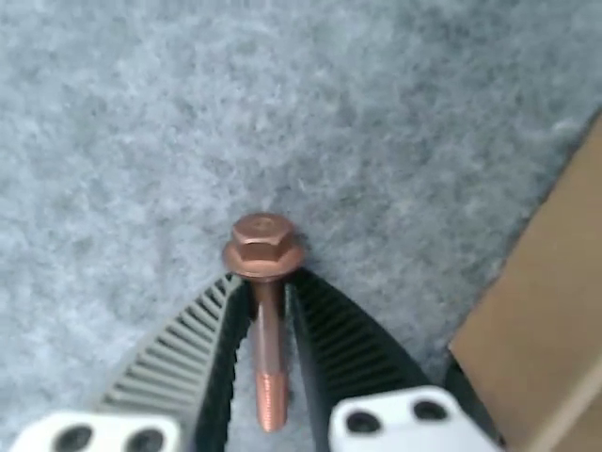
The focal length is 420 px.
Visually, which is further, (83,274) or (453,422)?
(83,274)

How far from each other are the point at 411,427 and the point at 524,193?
0.227ft

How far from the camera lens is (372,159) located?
0.102m

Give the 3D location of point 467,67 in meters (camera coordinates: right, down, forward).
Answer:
(0.037, -0.035, 0.093)

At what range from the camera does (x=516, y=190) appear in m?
0.109

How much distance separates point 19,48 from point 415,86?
8.4 cm

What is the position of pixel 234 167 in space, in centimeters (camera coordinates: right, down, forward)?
(-1.5, -1.5, 9.9)

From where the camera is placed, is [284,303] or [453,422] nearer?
[453,422]

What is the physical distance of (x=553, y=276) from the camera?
104 mm

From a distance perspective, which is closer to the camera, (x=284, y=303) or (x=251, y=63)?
(x=251, y=63)

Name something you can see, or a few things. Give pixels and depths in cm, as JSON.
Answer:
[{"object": "copper bolt", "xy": [263, 251], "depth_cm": 10.2}]

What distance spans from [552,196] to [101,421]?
11.3 centimetres

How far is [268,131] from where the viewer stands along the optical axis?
0.315 ft

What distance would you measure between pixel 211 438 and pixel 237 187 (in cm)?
5.4

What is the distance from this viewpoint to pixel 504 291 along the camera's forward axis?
11.7cm

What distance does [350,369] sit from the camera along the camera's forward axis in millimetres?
87

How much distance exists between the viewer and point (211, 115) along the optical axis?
9.3 cm

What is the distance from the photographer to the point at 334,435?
2.79 inches
